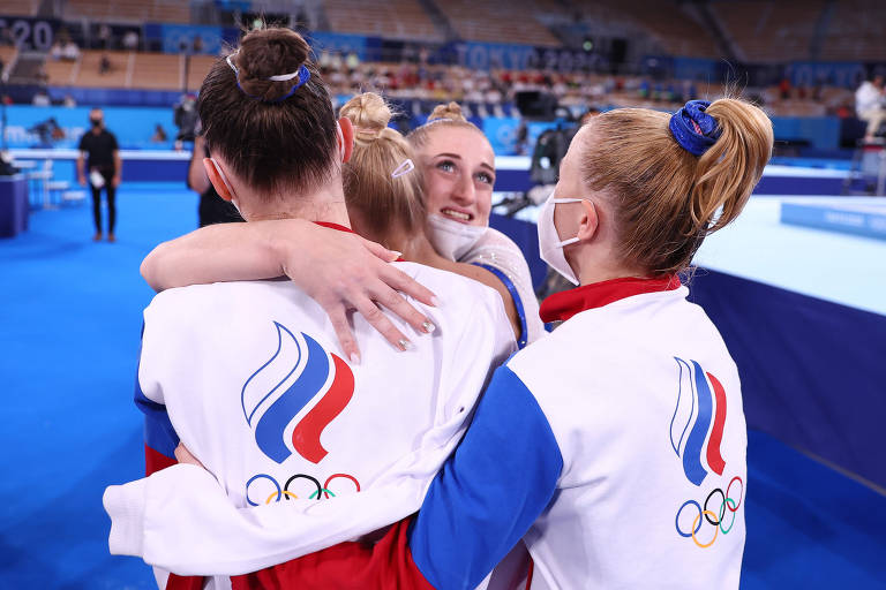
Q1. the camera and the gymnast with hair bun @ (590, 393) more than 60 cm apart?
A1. yes

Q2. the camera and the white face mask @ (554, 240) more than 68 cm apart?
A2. yes

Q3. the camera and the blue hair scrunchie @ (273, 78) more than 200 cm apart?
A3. no

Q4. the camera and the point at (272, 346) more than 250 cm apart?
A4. no

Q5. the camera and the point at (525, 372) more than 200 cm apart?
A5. no

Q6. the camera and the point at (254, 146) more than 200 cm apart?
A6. no

